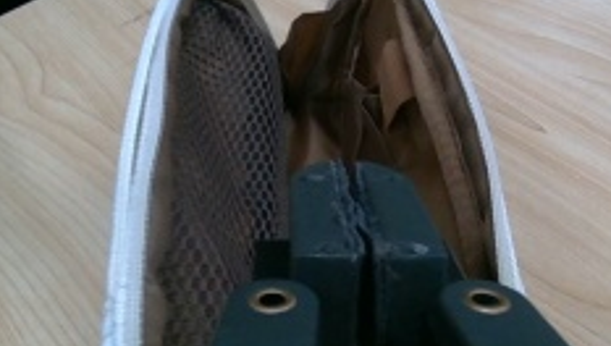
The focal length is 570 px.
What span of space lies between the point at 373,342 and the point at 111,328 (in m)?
0.039

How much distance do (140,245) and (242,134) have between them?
0.104m

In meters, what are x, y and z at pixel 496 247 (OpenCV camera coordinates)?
(0.033, 0.013, 0.098)

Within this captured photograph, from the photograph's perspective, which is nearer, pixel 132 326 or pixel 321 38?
pixel 132 326

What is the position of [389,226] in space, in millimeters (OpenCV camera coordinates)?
(13, 8, 87)

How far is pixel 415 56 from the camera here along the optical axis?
0.171m

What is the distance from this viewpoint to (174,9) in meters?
0.166

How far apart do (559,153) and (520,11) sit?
112 millimetres

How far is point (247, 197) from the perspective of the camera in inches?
7.40

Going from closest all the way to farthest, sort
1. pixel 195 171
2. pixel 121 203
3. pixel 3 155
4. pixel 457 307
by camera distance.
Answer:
1. pixel 457 307
2. pixel 121 203
3. pixel 195 171
4. pixel 3 155

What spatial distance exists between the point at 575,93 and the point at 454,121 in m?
0.177

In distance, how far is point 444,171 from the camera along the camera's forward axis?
152 millimetres

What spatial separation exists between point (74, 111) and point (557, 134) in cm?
25.0

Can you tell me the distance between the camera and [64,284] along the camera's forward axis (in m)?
0.241

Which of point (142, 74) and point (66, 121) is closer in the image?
point (142, 74)

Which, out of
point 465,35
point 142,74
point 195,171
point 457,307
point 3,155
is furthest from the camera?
point 465,35

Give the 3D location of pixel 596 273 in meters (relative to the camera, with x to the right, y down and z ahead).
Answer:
(0.117, 0.041, 0.231)

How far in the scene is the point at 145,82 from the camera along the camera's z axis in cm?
14.8

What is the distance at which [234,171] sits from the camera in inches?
7.60

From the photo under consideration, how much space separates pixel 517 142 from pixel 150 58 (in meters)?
0.190

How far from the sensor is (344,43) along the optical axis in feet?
0.816

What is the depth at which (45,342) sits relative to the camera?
0.225 metres

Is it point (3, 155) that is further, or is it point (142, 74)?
point (3, 155)
